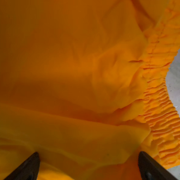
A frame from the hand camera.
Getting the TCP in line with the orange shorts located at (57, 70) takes 0.03 m left and 0.07 m up.
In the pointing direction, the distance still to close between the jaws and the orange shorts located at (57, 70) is 0.03 m.
